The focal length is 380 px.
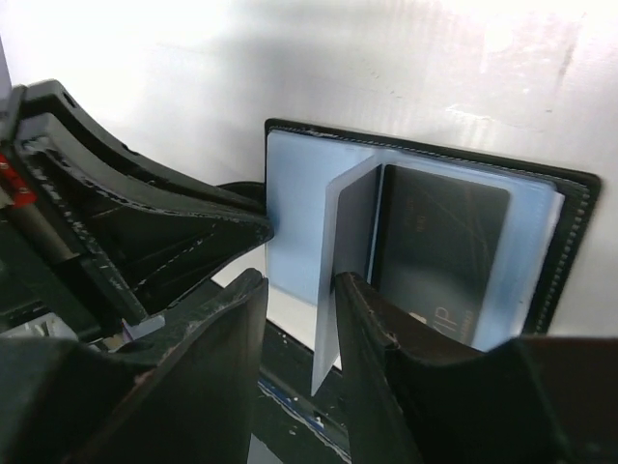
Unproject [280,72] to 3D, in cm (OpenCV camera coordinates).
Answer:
(-1.4, -8.3, 20.2)

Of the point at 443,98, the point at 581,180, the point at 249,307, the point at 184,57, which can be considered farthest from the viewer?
the point at 184,57

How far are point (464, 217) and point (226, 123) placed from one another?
156 mm

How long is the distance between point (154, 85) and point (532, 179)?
0.255 meters

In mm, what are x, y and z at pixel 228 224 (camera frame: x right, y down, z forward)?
(-39, -2, 192)

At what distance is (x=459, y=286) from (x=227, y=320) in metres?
0.113

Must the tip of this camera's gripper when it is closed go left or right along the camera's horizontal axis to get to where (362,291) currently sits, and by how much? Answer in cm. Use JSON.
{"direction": "right", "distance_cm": 1.9}

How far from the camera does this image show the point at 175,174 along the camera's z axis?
189 millimetres

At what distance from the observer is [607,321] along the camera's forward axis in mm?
140

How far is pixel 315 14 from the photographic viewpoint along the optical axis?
0.587ft

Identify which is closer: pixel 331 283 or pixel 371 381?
pixel 371 381

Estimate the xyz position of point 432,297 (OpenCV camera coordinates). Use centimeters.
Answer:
(5.8, 3.1, 17.3)

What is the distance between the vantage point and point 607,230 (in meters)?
0.132

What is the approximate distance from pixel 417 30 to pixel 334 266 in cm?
10.1

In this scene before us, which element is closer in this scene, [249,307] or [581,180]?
[249,307]

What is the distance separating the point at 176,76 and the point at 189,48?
0.97 inches

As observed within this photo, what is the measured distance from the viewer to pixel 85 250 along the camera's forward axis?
0.146 m

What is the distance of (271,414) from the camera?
12.11 inches

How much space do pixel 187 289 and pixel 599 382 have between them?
0.609ft

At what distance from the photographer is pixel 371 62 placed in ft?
0.553

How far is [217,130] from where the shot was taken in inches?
9.71

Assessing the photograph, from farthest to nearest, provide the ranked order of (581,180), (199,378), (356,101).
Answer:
1. (356,101)
2. (581,180)
3. (199,378)

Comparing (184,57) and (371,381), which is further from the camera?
(184,57)

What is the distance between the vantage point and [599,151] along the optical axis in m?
0.127

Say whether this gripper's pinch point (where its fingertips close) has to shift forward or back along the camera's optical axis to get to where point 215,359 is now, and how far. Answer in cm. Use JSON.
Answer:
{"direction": "back", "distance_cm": 7.9}

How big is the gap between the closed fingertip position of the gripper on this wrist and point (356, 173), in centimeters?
4.9

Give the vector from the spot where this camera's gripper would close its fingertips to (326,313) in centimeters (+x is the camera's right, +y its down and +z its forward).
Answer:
(1.1, 1.6, 0.5)
